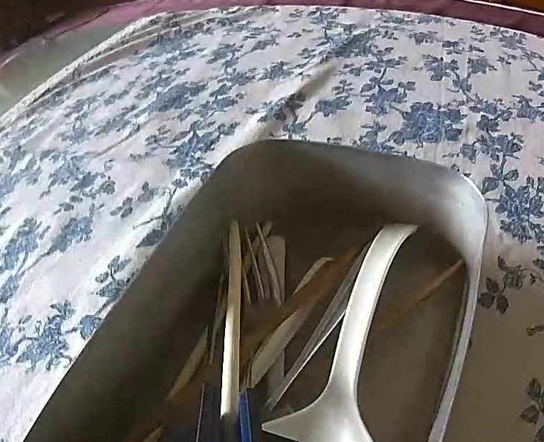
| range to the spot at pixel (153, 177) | 30.5 centimetres. |
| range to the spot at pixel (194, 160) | 31.2 centimetres. |
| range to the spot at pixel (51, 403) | 12.4 centimetres. |
